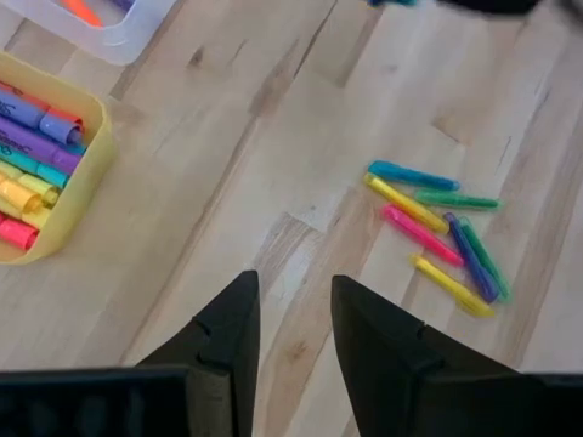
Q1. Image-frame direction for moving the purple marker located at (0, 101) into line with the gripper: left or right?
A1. right

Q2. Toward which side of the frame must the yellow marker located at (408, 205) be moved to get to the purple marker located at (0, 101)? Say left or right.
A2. left

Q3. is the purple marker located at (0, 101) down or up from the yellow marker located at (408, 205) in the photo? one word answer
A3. up

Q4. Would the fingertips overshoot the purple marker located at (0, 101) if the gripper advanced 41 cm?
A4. yes

